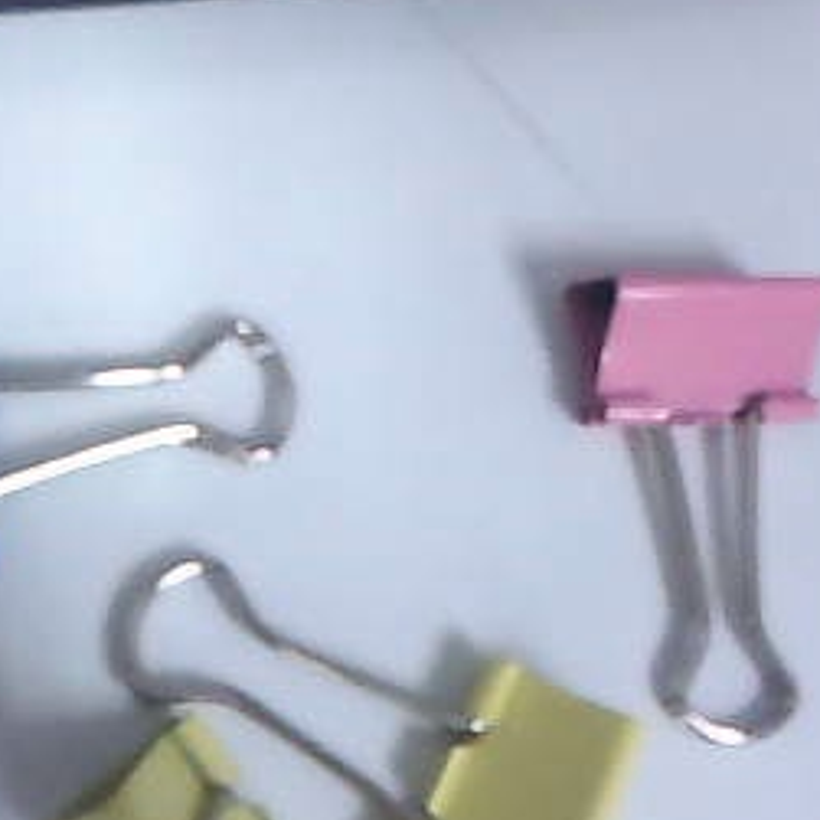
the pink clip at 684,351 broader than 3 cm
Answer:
No.
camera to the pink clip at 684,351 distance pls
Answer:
Its depth is about 15.5 cm.
